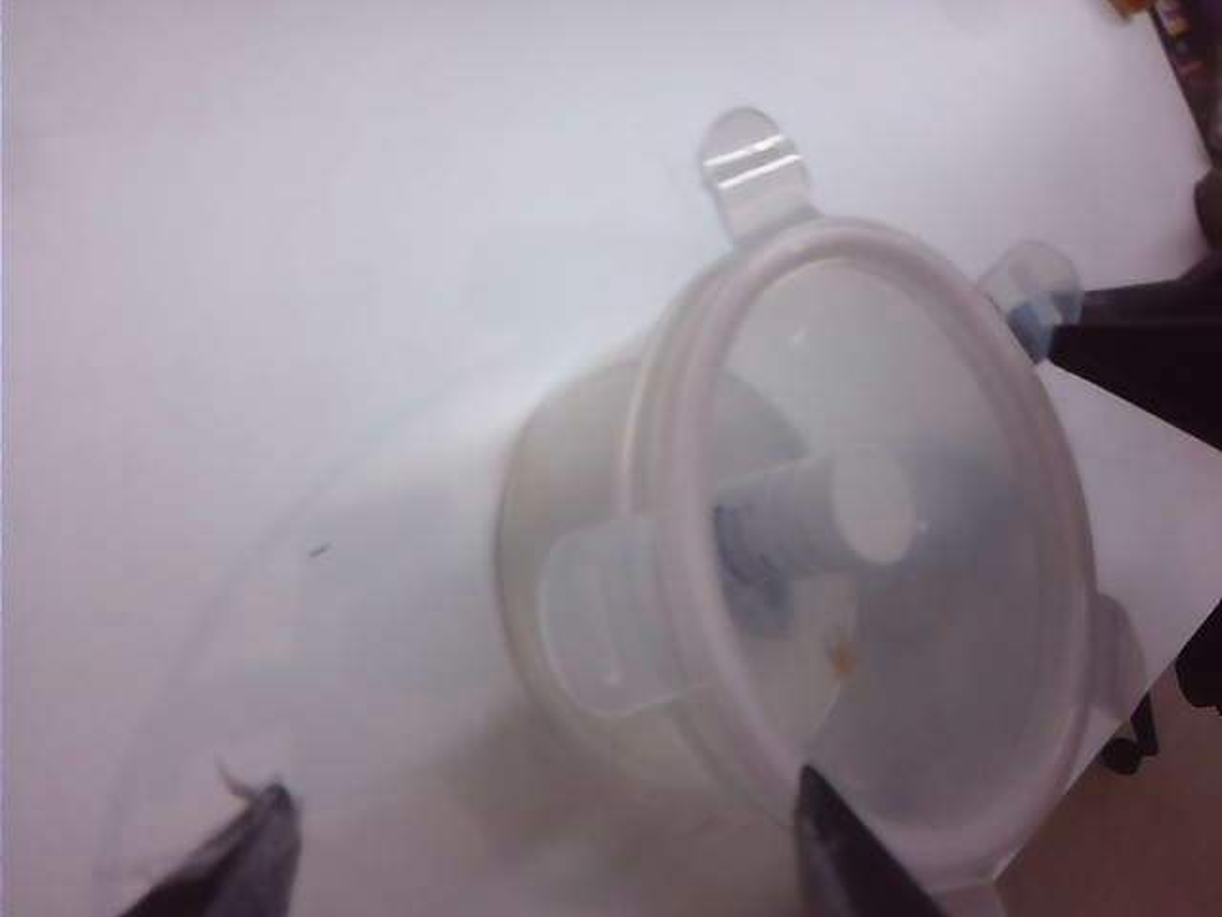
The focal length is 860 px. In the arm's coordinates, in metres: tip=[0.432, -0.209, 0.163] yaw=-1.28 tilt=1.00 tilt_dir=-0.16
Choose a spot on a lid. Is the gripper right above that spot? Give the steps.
Lid: at (854, 482)
Where the gripper would land: (265, 784)
Error right in the picture ≈ 0.115 m
Error up in the picture ≈ 0.075 m
Picture right, in the arm's axes = (cos(yaw), sin(yaw)) = (cos(-1.28), sin(-1.28)) = (0.287, -0.958)
Picture up, in the arm's axes = (-sin(yaw), cos(yaw)) = (0.958, 0.287)
Move = error right · picture right + error up · picture up = 0.115 · (0.287, -0.958) + 0.075 · (0.958, 0.287) = (0.105, -0.089) m
Goal = tip + move = (0.432, -0.209) + (0.105, -0.089) = (0.537, -0.298) m
Length of the move = √(0.105² + (-0.089)²) = 0.138 m
Lined up (within 0.02 m)? 0.138 ≥ 0.02, so no
